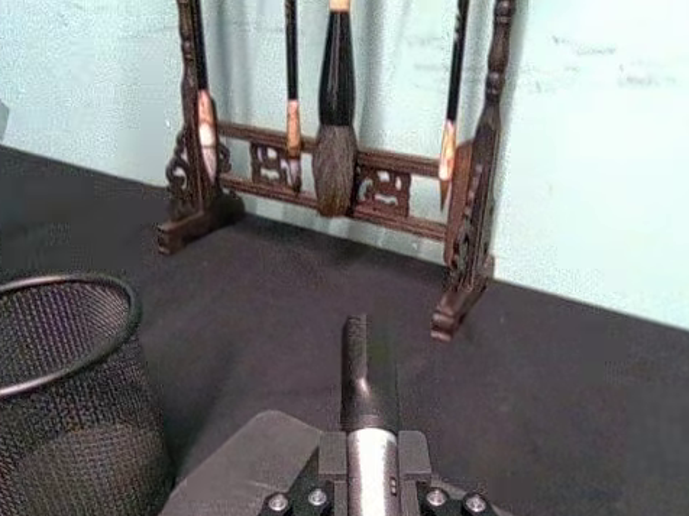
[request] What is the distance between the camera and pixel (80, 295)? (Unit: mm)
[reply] 264 mm
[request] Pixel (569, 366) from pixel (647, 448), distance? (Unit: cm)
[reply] 7.1 cm
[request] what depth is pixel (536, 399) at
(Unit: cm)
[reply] 32.8 cm
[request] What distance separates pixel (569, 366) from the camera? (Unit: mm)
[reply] 355 mm
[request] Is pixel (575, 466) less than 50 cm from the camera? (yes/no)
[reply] yes
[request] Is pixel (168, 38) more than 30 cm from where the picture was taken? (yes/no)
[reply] yes
